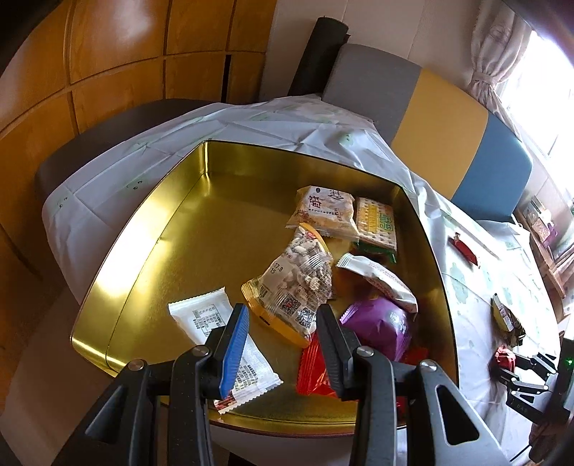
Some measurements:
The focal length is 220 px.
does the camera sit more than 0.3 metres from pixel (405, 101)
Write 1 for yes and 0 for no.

1

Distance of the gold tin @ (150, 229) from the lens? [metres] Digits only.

0.184

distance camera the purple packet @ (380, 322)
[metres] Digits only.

0.149

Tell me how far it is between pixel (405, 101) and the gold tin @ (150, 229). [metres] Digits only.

1.026

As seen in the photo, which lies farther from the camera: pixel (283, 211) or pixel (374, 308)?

pixel (283, 211)

